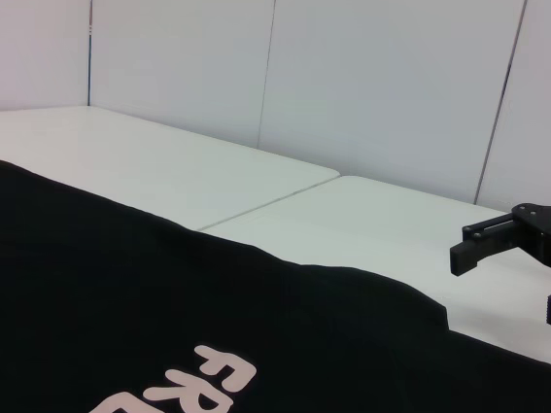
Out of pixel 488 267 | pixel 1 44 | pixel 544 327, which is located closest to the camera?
pixel 544 327

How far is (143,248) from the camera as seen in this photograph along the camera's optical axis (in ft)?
1.75

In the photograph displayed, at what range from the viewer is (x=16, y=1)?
3.086ft

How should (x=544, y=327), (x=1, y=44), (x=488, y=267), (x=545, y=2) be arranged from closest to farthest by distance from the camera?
(x=544, y=327) → (x=488, y=267) → (x=545, y=2) → (x=1, y=44)

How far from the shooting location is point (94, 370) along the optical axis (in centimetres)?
36.1

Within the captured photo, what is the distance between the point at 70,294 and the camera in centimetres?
44.3

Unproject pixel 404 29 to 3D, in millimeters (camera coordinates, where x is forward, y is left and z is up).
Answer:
(827, -177, 243)

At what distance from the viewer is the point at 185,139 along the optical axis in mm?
962

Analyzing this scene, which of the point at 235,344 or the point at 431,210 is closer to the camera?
the point at 235,344

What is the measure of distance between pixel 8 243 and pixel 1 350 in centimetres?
16.6

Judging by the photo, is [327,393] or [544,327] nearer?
[327,393]

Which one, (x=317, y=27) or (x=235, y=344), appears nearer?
(x=235, y=344)

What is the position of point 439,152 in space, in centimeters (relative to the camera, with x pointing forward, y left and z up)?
(84.7, -23.1, 7.7)

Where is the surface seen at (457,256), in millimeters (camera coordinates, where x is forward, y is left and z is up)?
(451, -136, -37)

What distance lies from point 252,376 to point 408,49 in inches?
23.42

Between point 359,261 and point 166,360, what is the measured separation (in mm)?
255

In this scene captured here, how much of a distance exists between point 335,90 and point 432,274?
401mm

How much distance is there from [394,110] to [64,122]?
521mm

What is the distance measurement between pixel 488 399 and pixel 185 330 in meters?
0.20

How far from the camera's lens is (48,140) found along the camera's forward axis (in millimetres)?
843

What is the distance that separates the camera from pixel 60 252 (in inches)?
19.99

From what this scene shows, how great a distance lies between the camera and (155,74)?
1.02 metres

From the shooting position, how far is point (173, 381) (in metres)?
0.36
